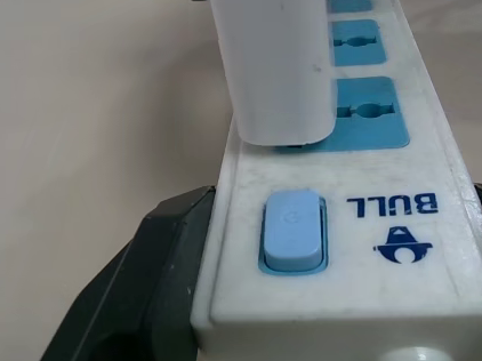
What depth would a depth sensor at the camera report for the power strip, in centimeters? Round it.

8 cm

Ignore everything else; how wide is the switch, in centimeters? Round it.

1 cm

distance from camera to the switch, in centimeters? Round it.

9 cm

